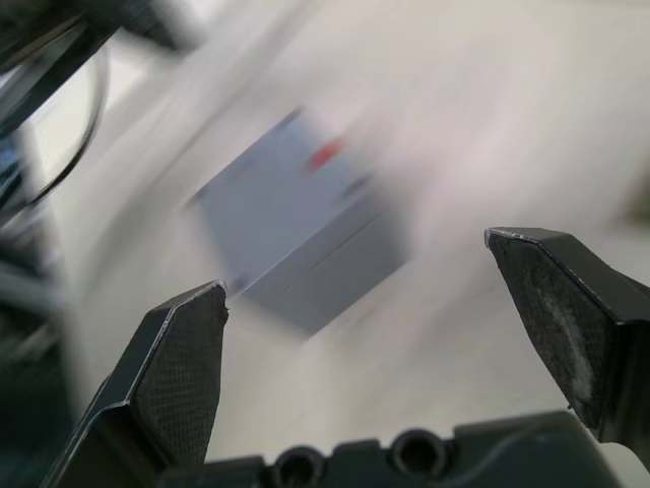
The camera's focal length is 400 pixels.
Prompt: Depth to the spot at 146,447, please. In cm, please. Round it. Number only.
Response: 6

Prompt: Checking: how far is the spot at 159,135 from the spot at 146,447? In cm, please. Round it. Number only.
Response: 31

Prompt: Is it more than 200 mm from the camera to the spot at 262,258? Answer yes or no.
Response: No.

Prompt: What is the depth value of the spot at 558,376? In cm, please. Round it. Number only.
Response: 8

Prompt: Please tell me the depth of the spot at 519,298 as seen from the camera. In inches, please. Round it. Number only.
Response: 4

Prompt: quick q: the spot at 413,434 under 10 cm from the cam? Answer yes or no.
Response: Yes.

